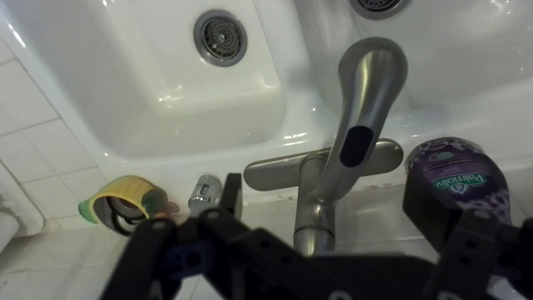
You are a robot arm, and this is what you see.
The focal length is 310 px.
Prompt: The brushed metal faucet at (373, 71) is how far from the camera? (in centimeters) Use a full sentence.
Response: From the viewpoint of this photo, the brushed metal faucet at (373, 71) is 22.8 centimetres away.

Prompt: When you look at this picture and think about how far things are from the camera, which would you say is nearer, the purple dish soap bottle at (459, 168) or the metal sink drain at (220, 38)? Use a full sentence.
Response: Weighing the purple dish soap bottle at (459, 168) against the metal sink drain at (220, 38) for camera distance, the nearer is the purple dish soap bottle.

